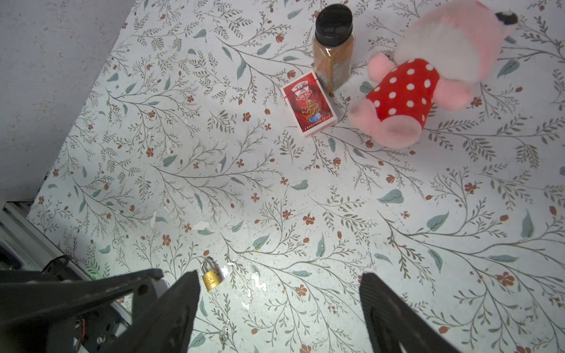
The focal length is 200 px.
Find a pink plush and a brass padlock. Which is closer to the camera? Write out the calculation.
Pink plush: pixel (448, 49), depth ≈ 22.3 cm
Brass padlock: pixel (210, 277), depth ≈ 31.0 cm
Comparison: 22.3 < 31.0
Answer: pink plush
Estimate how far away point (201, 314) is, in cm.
31.5
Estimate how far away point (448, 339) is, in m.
0.242
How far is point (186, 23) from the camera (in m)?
0.421
